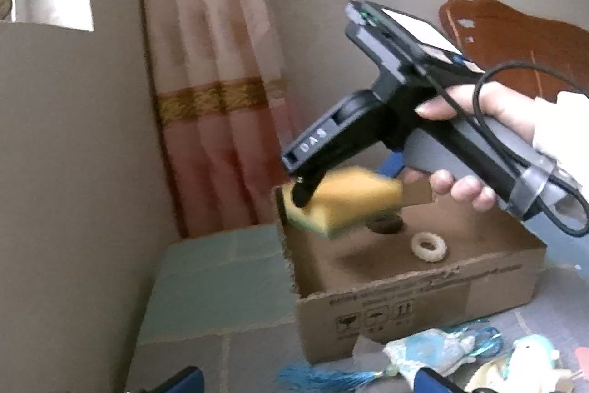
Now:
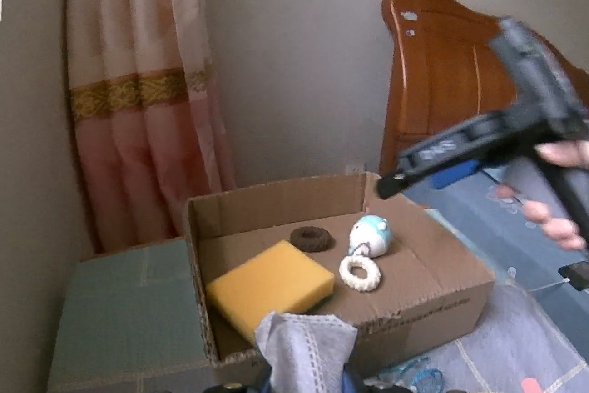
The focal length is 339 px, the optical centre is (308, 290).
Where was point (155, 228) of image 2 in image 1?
[241, 221]
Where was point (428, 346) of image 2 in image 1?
[489, 312]
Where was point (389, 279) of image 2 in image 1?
[454, 251]
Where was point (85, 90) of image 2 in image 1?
[171, 96]
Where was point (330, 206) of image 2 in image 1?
[402, 197]
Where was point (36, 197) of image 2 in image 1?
[132, 184]
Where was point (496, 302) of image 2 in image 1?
[551, 279]
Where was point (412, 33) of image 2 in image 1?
[470, 40]
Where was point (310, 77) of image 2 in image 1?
hidden
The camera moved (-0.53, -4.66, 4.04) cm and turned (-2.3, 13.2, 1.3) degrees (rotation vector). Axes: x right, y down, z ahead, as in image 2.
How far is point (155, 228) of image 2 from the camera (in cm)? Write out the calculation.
Same point in image 1: (241, 221)
Lens distortion: too large to triangulate
Estimated depth ≈ 64.4 cm
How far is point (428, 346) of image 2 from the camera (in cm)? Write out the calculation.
Same point in image 1: (489, 312)
Lens distortion: too large to triangulate
Estimated depth ≈ 29.7 cm
